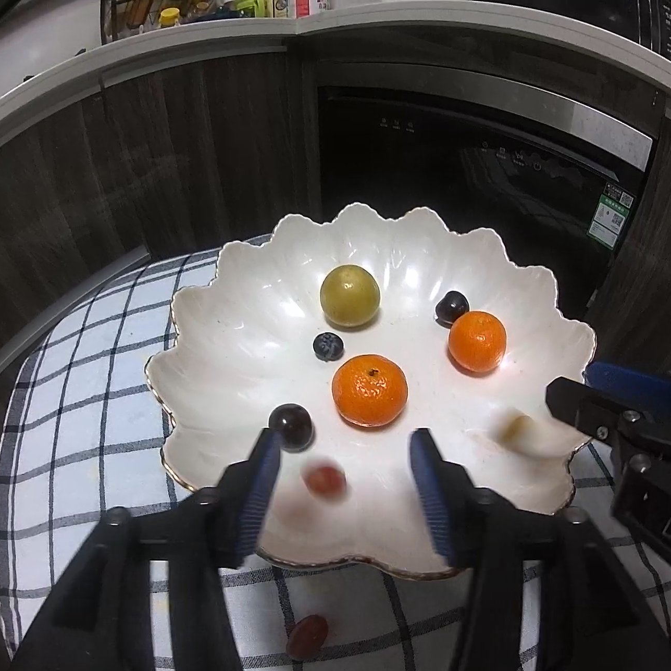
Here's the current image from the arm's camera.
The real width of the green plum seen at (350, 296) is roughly 0.048 m.
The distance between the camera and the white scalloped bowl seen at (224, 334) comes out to 0.230 m.
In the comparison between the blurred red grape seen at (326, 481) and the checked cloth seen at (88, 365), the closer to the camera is the blurred red grape.
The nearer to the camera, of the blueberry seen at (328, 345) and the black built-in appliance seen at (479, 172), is the blueberry.
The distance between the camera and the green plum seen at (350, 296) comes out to 0.239 m.
